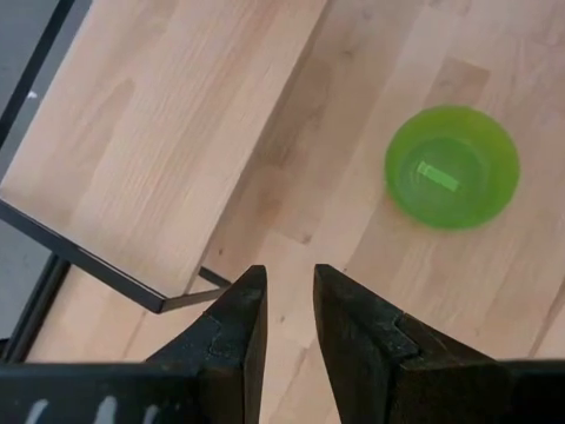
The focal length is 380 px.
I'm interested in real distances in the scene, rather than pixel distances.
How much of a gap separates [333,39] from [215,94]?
0.212 meters

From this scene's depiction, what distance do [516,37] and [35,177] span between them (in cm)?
49.1

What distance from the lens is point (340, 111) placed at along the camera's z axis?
431mm

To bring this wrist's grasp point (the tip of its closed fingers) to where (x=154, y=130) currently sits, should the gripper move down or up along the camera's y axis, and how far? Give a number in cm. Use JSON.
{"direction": "up", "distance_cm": 8.6}

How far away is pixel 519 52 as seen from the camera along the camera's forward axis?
0.409 metres

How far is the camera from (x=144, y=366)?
3.3 cm

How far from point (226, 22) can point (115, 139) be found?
130mm

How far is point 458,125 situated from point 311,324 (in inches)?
9.95

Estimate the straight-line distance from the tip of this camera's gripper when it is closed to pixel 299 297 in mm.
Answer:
309

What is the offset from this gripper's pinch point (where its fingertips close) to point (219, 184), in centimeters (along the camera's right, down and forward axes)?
(-5.2, -4.1, 17.8)

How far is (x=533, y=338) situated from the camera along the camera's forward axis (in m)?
0.372

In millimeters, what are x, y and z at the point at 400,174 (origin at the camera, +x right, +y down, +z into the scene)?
(123, -39, 405)

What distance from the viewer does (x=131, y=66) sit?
312 mm

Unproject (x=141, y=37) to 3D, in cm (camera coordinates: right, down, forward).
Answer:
(-11.8, -14.7, 31.4)

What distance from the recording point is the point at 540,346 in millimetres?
370

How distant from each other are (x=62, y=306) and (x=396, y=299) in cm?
39.3

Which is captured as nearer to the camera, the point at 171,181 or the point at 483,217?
the point at 171,181

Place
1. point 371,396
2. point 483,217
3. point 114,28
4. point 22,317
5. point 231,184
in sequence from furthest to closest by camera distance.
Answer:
point 22,317
point 483,217
point 114,28
point 231,184
point 371,396

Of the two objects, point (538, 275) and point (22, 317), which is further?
point (22, 317)

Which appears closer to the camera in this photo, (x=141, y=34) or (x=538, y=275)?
(x=141, y=34)

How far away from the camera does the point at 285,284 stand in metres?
0.415

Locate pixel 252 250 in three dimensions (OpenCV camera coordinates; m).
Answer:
(-0.034, 0.043, 0.425)

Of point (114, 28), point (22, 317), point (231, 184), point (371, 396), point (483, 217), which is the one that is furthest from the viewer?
point (22, 317)

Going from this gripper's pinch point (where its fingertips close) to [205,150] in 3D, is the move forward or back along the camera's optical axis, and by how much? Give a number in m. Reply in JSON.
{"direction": "forward", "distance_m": 0.183}

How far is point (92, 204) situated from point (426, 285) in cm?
32.4

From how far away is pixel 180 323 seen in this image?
1.400ft

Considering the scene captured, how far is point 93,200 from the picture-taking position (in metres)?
0.302
